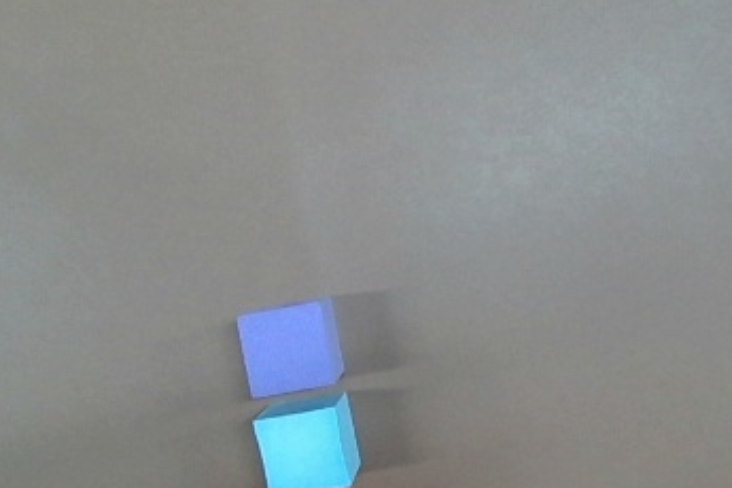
**If the photo were read like a map with north at the top, which of the blue block seen at (291, 344) or the small matte sky-blue cube seen at (308, 446) would be further north?**
the blue block

**If you slide a sheet of paper down over the printed photo from its top edge, which of the blue block seen at (291, 344) or the small matte sky-blue cube seen at (308, 446) gets hidden first?**
the blue block

